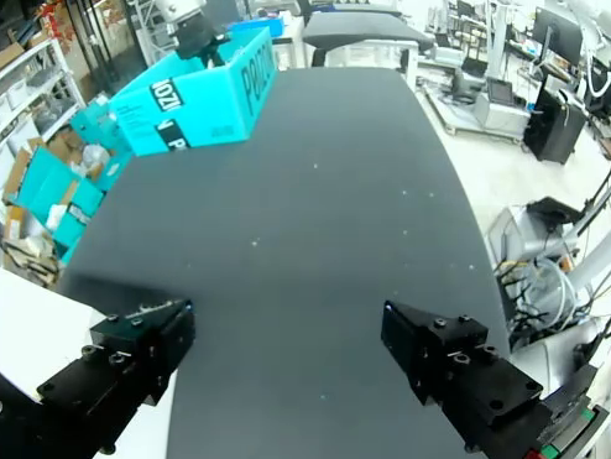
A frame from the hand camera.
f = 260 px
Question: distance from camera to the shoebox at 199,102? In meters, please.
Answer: 0.400 m

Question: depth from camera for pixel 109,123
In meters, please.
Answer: 1.500 m

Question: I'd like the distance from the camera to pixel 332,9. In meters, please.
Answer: 2.153 m

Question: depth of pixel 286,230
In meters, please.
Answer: 0.344 m

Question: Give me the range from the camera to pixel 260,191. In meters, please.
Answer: 0.391 m

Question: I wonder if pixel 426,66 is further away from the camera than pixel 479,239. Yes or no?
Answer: yes

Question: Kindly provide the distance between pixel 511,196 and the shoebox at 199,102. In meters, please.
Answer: 1.694 m

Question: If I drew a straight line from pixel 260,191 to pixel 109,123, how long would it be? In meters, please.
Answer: 1.988 m

